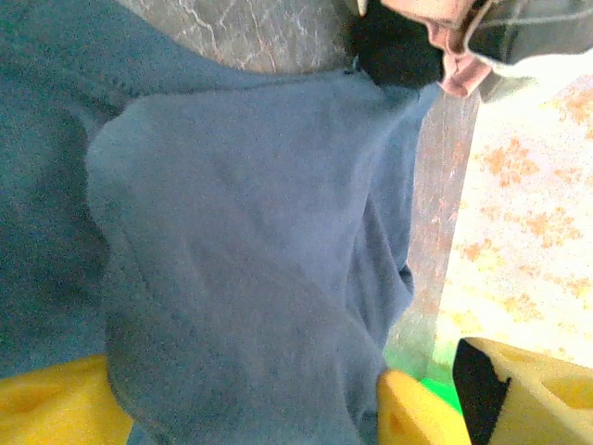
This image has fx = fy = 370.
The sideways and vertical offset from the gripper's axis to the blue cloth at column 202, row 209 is 2.8 cm to the left and 3.0 cm up.
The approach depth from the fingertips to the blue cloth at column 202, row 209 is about 2.8 cm.
